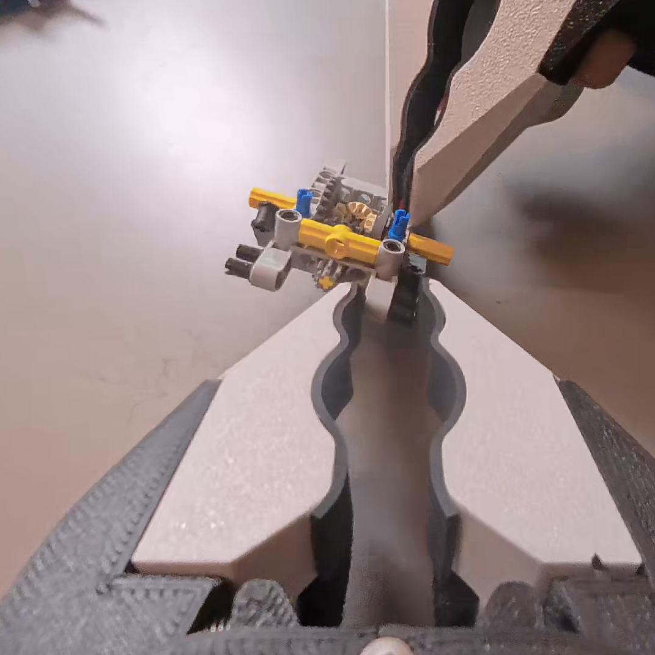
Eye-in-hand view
Quick check: how far is the point at (373, 425) from the point at (560, 319) (mm)? Format: JSON Answer: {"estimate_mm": 79}
Quick check: how far is the point at (373, 534) from the point at (416, 348) (mm)? Format: JSON Answer: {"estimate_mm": 65}
Quick check: how far is the point at (38, 452) from the point at (630, 351) (mm)? Format: JSON Answer: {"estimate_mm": 210}
Work out how far the point at (417, 199) is from the camera's viewpoint. Answer in mm. Format: JSON Answer: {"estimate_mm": 159}
Please report the distance between the lens and the point at (560, 319). Answer in mm. Format: JSON Answer: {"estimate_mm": 172}
Checking: how far is the point at (630, 351) from my camera right now (mm)? Format: JSON Answer: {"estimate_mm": 162}
